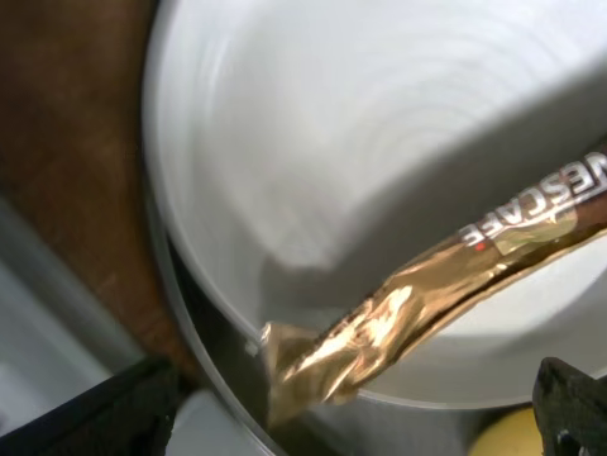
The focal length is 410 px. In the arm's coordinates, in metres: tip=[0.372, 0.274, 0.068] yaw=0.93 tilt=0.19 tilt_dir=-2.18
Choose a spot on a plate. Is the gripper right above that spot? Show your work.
Plate: at (354, 119)
Going straight down, the gripper lands at: (387, 244)
Error right in the picture ~ -0.012 m
Error up in the picture ~ 0.047 m
Picture right, in the arm's axes = (cos(yaw), sin(yaw)) = (cos(0.93), sin(0.93)) = (0.598, 0.802)
Picture up, in the arm's axes = (-sin(yaw), cos(yaw)) = (-0.802, 0.598)
Move = error right * picture right + error up * picture up = -0.012 * (0.598, 0.802) + 0.047 * (-0.802, 0.598) = (-0.045, 0.018) m
New position = tip + move = (0.372, 0.274) + (-0.045, 0.018) = (0.327, 0.292) m
Distance to move = sqrt((-0.045)**2 + 0.018**2) = 0.048 m
Lined up (within 0.02 m)? 0.048 >= 0.02, so no
